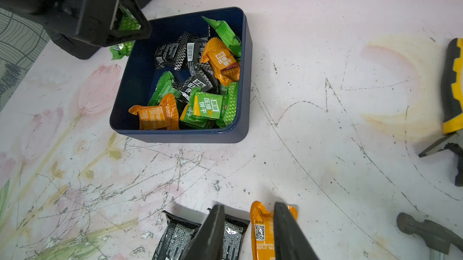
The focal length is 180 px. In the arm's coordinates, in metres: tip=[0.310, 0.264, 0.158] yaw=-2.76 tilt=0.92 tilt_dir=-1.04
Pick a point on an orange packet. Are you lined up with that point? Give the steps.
Orange packet: at (260, 237)
Spot straight below the gripper: (267, 208)
Error right in the picture ≈ -0.008 m
Error up in the picture ≈ -0.026 m
Picture right, in the arm's axes = (cos(yaw), sin(yaw)) = (cos(-2.76), sin(-2.76)) = (-0.928, -0.372)
Picture up, in the arm's axes = (-sin(yaw), cos(yaw)) = (0.372, -0.928)
Move = error right × picture right + error up × picture up = -0.008 × (-0.928, -0.372) + (-0.026) × (0.372, -0.928) = (-0.002, 0.027) m
Goal = tip + move = (0.310, 0.264) + (-0.002, 0.027) = (0.308, 0.291) m
Length of the move = √((-0.002)² + 0.027²) = 0.027 m
Lined up (within 0.02 m)? 0.027 ≥ 0.02, so no
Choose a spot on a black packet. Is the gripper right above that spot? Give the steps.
Black packet: at (170, 248)
Spot straight below the gripper: (267, 208)
Error right in the picture ≈ -0.116 m
Error up in the picture ≈ -0.041 m
Picture right, in the arm's axes = (cos(yaw), sin(yaw)) = (cos(-2.76), sin(-2.76)) = (-0.928, -0.372)
Picture up, in the arm's axes = (-sin(yaw), cos(yaw)) = (0.372, -0.928)
Move = error right × picture right + error up × picture up = -0.116 × (-0.928, -0.372) + (-0.041) × (0.372, -0.928) = (0.092, 0.081) m
Goal = tip + move = (0.310, 0.264) + (0.092, 0.081) = (0.402, 0.345) m
Length of the move = √(0.092² + 0.081²) = 0.123 m
Lined up (within 0.02 m)? 0.123 ≥ 0.02, so no
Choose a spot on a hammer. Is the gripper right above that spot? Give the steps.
Hammer: at (435, 234)
Spot straight below the gripper: (267, 208)
Error right in the picture ≈ 0.158 m
Error up in the picture ≈ -0.019 m
Picture right, in the arm's axes = (cos(yaw), sin(yaw)) = (cos(-2.76), sin(-2.76)) = (-0.928, -0.372)
Picture up, in the arm's axes = (-sin(yaw), cos(yaw)) = (0.372, -0.928)
Move = error right × picture right + error up × picture up = 0.158 × (-0.928, -0.372) + (-0.019) × (0.372, -0.928) = (-0.154, -0.041) m
Goal = tip + move = (0.310, 0.264) + (-0.154, -0.041) = (0.156, 0.223) m
Length of the move = √((-0.154)² + (-0.041)²) = 0.159 m
Lined up (within 0.02 m)? 0.159 ≥ 0.02, so no
